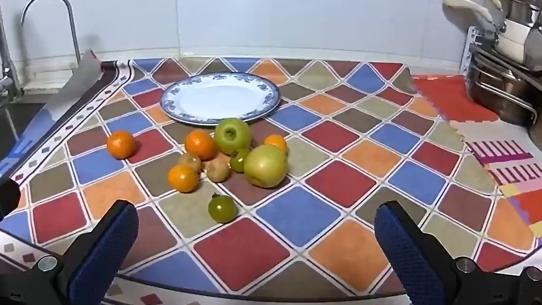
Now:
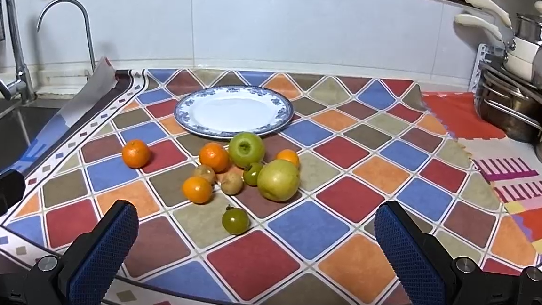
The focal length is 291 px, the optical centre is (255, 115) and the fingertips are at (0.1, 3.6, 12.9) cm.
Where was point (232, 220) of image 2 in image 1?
[219, 208]
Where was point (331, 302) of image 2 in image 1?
[324, 290]
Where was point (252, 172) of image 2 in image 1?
[239, 158]
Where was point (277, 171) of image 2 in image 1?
[264, 156]
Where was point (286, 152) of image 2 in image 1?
[273, 138]
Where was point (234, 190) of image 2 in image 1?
[220, 177]
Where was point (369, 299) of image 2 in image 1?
[362, 286]
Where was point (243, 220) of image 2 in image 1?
[230, 208]
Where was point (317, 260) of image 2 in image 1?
[307, 248]
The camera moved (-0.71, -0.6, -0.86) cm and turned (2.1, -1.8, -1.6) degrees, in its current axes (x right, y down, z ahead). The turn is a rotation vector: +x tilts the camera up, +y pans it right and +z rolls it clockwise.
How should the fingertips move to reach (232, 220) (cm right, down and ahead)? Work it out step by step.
Match in image 1: (219, 208)
Lens distortion: small
With the camera's turn undone = (219, 208) rotated by (-2.1, 1.8, 1.6) degrees = (225, 219)
Parallax in x = 225 - 232 = -7 px, too small to triangulate
Depth ≈ 28.7 cm
Right of the camera ≈ -2.4 cm
Down from the camera ≈ 10.9 cm
Offset = (right, down, depth) - fingertips = (-2.4, 10.9, 28.7) - (0.1, 3.6, 12.9) = (-2.5, 7.3, 15.8) cm
Is that point where the fingertips would close? no
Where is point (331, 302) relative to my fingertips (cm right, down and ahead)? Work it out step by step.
Match in image 1: (324, 290)
Lens distortion: too large to triangulate
Depth ≈ 21.6 cm
Right of the camera ≈ 6.8 cm
Down from the camera ≈ 16.8 cm
Offset = (right, down, depth) - fingertips = (6.8, 16.8, 21.6) - (0.1, 3.6, 12.9) = (6.7, 13.2, 8.7) cm
Is that point where the fingertips would close? no
